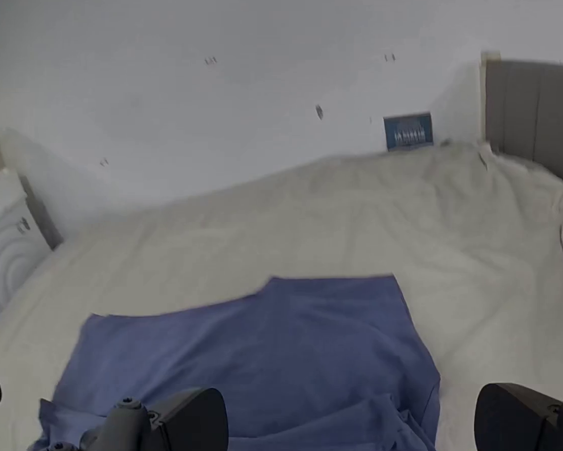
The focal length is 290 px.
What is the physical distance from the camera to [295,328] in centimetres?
36.3

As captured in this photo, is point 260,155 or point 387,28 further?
point 260,155

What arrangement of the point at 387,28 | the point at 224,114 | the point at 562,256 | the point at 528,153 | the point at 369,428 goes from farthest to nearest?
the point at 224,114
the point at 387,28
the point at 528,153
the point at 562,256
the point at 369,428

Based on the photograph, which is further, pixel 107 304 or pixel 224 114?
pixel 224 114

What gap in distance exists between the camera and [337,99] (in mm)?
940

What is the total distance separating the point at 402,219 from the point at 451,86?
0.691 metres

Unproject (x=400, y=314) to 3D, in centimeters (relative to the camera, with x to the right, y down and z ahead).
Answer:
(14.9, 11.4, 33.2)

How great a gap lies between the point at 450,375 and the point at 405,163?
66.8 centimetres

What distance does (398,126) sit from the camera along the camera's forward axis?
946 millimetres

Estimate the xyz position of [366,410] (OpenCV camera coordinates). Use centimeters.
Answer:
(7.8, 19.0, 24.5)

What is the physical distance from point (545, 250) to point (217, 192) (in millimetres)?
986

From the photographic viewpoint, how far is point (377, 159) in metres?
0.872

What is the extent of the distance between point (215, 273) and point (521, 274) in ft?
1.765

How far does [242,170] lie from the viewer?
1112mm

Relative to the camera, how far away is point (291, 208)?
0.710 m

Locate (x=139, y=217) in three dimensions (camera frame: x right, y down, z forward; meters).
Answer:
(-0.585, -0.044, 1.112)

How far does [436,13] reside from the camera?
0.721 metres

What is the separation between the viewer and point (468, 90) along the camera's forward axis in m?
0.826

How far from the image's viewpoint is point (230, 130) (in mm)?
1047

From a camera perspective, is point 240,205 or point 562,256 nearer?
point 562,256

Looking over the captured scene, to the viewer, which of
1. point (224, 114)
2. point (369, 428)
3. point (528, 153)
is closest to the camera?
point (369, 428)

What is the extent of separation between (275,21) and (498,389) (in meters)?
1.079

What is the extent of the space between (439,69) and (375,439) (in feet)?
3.525
